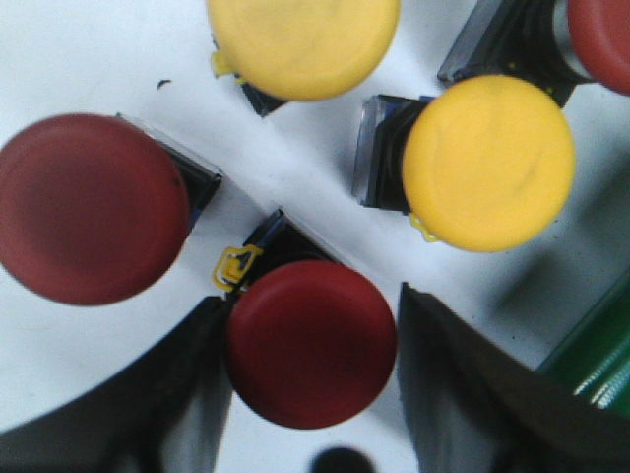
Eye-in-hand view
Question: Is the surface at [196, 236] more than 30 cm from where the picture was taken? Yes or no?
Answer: No.

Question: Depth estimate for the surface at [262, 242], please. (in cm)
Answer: Approximately 14.7 cm.

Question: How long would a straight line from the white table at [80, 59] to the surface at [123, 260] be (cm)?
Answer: Approximately 9.5 cm.

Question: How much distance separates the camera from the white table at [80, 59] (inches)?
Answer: Approximately 6.2 in.

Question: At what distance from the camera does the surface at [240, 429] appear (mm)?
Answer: Approximately 186 mm.

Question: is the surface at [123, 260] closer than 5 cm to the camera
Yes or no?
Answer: No.

